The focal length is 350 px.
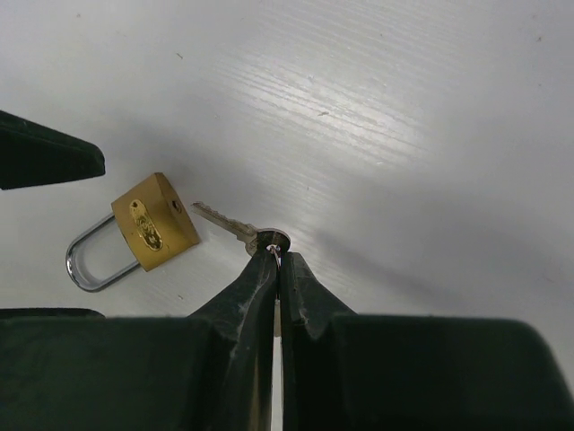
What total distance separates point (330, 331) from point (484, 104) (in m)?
0.20

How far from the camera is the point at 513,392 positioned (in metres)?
0.03

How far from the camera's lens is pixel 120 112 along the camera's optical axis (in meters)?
0.26

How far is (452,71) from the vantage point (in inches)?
7.62

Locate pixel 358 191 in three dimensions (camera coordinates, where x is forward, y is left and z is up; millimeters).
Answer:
(215, -45, 13)

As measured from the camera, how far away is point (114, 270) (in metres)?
0.27

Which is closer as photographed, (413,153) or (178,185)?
(413,153)

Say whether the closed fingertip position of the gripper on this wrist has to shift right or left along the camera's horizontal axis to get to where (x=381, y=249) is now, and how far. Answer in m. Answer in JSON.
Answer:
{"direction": "right", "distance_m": 0.062}

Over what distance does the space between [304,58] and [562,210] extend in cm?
16.8

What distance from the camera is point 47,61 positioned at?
268 mm

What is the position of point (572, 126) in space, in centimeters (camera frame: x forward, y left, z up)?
(18.1, -15.0, 4.5)

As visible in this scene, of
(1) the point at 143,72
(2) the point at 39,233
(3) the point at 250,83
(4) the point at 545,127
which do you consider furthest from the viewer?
(2) the point at 39,233

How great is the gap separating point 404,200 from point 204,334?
0.19 m

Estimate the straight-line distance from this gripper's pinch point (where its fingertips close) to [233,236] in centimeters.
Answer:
9.8

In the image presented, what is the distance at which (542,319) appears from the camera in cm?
19.5

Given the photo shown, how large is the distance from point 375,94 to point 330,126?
0.03 metres

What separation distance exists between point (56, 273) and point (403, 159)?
0.934ft

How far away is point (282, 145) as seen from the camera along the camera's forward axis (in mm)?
225

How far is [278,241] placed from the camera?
143 millimetres

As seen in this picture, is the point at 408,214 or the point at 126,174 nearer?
the point at 408,214

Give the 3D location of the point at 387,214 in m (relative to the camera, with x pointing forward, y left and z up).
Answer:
(0.212, -0.062, -0.001)

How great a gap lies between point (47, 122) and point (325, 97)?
220mm

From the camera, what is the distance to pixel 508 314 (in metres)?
0.20

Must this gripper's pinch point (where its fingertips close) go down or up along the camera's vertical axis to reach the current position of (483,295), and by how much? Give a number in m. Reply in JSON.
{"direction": "down", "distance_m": 0.029}

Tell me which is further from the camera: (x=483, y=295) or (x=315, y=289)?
(x=483, y=295)

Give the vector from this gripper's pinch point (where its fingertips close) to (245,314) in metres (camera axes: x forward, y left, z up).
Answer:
(-0.071, 0.006, -0.004)

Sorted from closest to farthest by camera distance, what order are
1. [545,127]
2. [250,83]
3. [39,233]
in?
1. [545,127]
2. [250,83]
3. [39,233]
